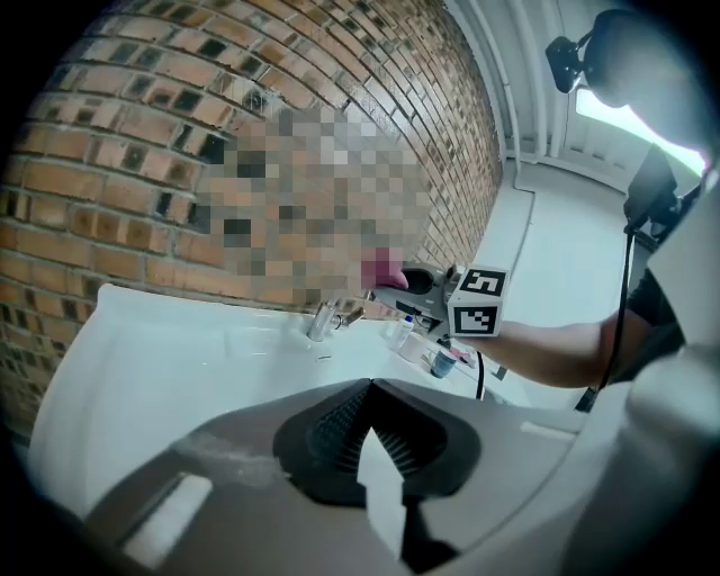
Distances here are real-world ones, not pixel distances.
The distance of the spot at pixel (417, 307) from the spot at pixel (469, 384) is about 28.4 inches.
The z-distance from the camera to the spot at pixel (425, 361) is 24.1 inches.
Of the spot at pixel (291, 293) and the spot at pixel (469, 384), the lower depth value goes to the spot at pixel (291, 293).
